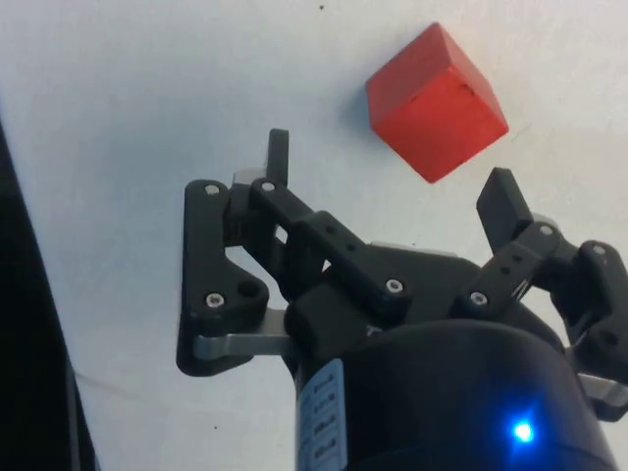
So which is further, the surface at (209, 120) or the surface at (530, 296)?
The surface at (530, 296).
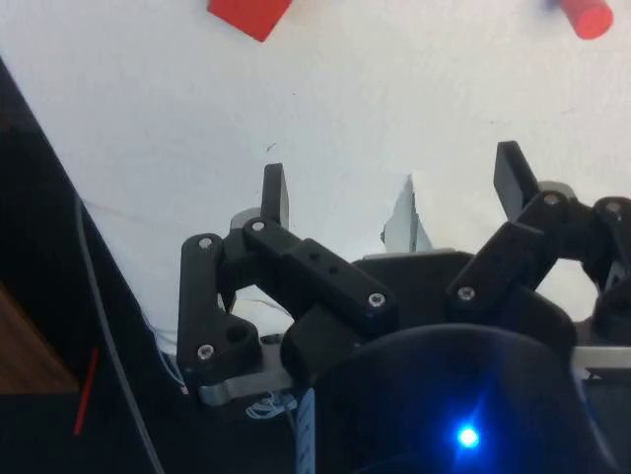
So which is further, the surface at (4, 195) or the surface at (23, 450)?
The surface at (4, 195).
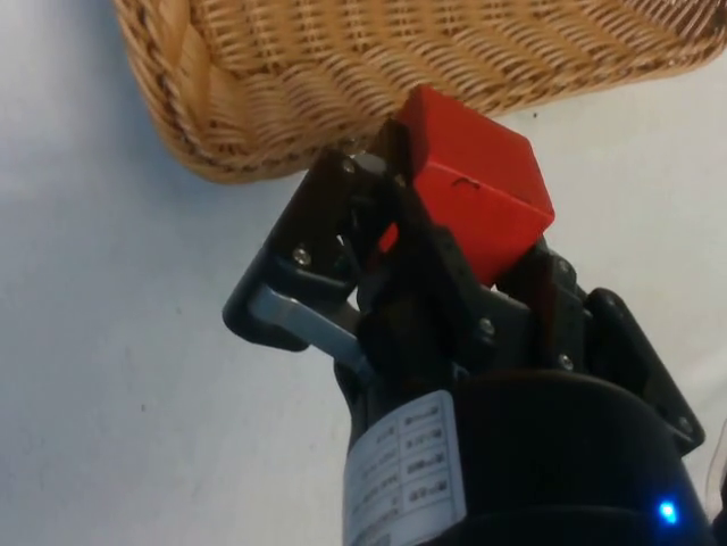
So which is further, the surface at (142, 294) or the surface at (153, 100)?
The surface at (142, 294).
